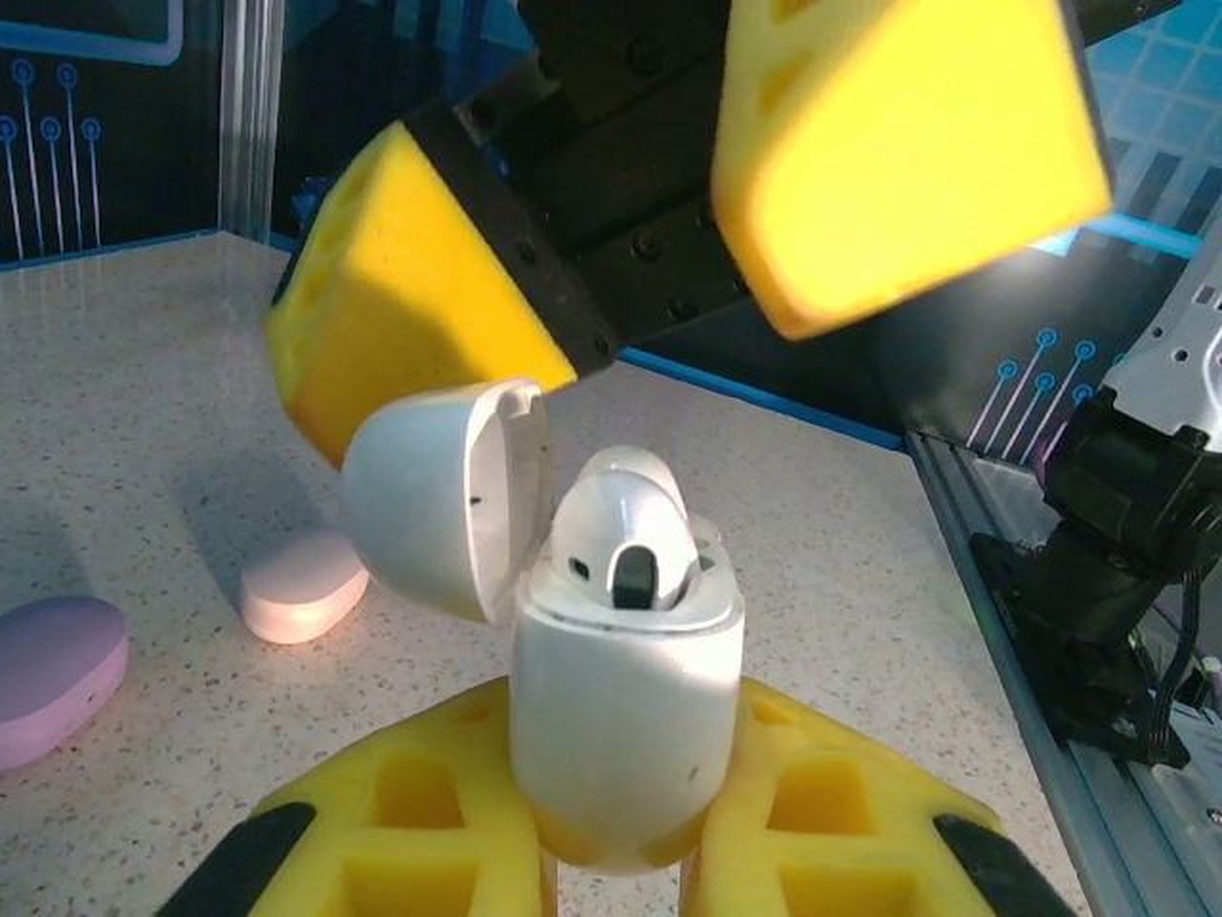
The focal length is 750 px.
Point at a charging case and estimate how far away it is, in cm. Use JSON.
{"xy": [625, 709], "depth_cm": 5.6}
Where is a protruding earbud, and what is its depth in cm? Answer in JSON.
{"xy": [619, 526], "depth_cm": 6.1}
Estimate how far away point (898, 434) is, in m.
0.750
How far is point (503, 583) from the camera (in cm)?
6.8
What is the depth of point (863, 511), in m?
0.549
